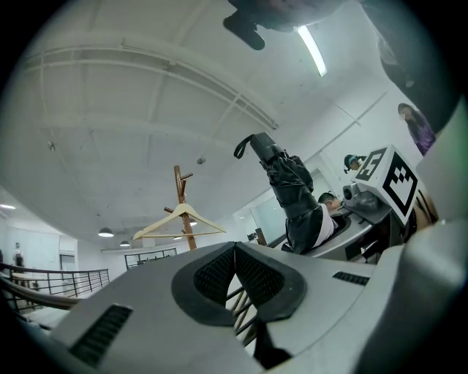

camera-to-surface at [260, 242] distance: 3.2 meters
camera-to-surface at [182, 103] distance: 1.7 meters
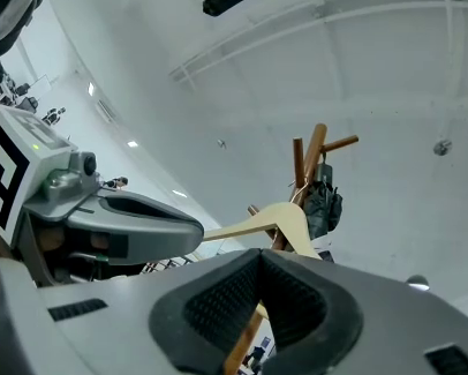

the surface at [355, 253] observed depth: 4.8 meters
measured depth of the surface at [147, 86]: 2.9 meters
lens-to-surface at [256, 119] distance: 3.0 meters
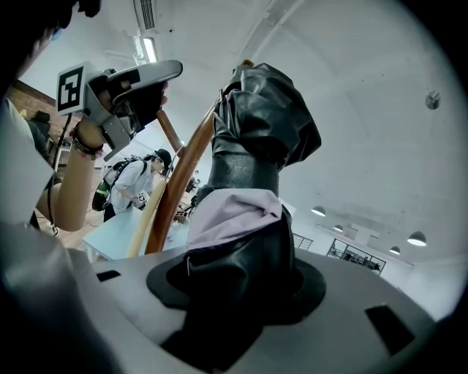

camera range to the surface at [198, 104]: 2.6 meters
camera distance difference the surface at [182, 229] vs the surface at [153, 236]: 1.1 meters
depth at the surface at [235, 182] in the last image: 0.1 meters
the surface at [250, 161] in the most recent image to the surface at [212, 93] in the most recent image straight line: 3.1 meters
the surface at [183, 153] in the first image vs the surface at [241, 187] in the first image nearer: The surface at [183, 153] in the first image
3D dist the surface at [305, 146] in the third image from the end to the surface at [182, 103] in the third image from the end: 2.7 meters
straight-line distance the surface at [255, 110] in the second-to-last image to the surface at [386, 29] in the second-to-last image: 2.2 meters
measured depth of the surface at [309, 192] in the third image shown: 4.2 meters
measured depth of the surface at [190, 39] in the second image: 2.1 meters
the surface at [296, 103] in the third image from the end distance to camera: 2.1 meters
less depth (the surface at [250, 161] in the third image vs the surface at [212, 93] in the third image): The surface at [250, 161] in the third image
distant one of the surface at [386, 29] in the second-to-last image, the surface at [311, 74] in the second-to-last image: The surface at [311, 74] in the second-to-last image
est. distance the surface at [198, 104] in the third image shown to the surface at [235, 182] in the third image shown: 3.7 meters
